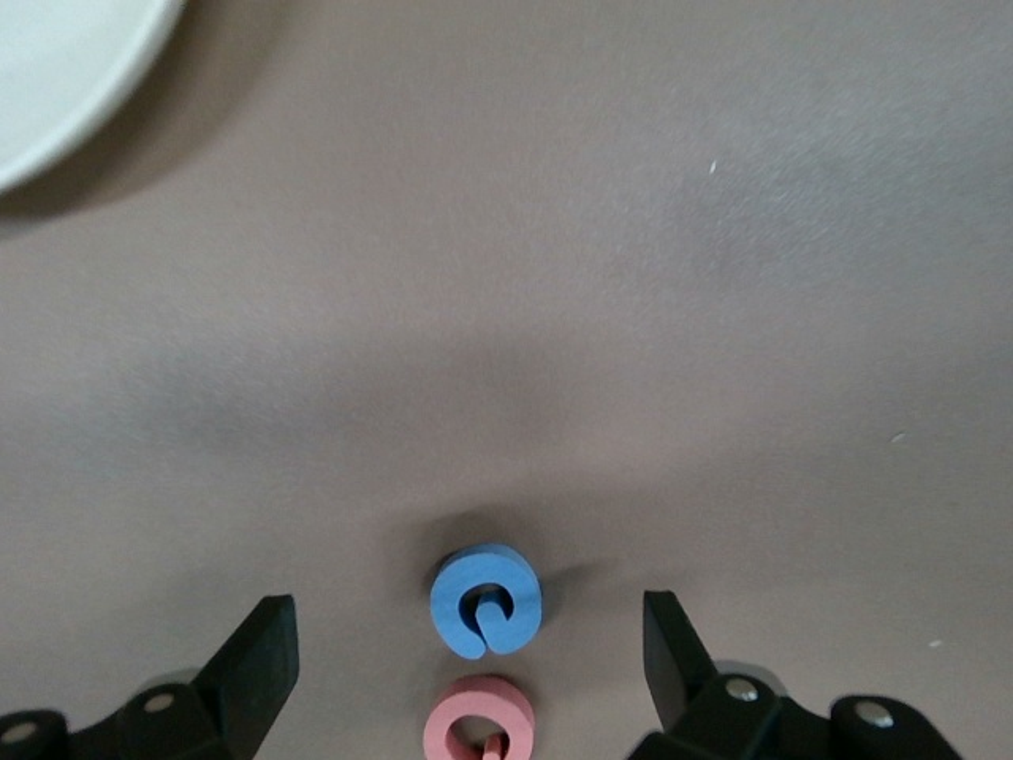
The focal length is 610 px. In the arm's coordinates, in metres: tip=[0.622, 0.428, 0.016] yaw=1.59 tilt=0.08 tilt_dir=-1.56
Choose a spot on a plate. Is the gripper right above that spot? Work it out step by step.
Plate: at (75, 56)
Going straight down, the gripper lands at: (473, 594)
Gap right in the image ~ -0.097 m
Gap up in the image ~ 0.144 m
Image right, in the arm's axes = (cos(yaw), sin(yaw)) = (cos(1.59), sin(1.59)) = (-0.019, 1.000)
Image up, in the arm's axes = (-sin(yaw), cos(yaw)) = (-1.000, -0.019)
Move = gap right * image right + gap up * image up = -0.097 * (-0.019, 1.000) + 0.144 * (-1.000, -0.019) = (-0.142, -0.100) m
New position = tip + move = (0.622, 0.428) + (-0.142, -0.100) = (0.480, 0.328) m
Distance to move = sqrt((-0.142)**2 + (-0.100)**2) = 0.174 m
Lined up (within 0.02 m)? 0.174 >= 0.02, so no
